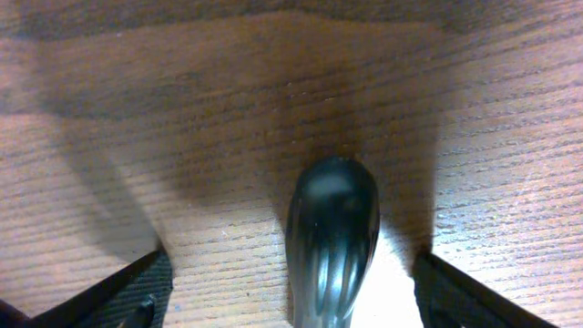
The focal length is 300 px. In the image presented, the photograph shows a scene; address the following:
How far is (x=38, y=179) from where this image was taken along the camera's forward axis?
0.083 m

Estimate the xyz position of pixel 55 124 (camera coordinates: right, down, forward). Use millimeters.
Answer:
(-62, -10, 76)

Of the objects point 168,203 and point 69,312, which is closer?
point 69,312

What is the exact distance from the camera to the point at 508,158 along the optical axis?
78 mm

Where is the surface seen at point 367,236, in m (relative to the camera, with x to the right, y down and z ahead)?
(0.017, 0.016, 0.066)

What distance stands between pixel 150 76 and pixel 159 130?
13mm

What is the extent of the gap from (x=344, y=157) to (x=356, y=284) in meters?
0.031

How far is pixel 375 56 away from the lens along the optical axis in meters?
0.067

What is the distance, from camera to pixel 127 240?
91mm

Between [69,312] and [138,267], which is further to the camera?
[138,267]

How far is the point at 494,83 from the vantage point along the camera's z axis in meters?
0.070

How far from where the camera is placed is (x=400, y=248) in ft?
0.300

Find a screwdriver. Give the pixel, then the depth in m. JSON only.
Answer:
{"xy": [332, 231], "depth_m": 0.063}

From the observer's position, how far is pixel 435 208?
0.279 feet

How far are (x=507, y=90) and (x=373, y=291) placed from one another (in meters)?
0.071

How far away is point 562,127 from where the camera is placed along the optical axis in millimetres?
74

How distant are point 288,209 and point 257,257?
0.068 feet
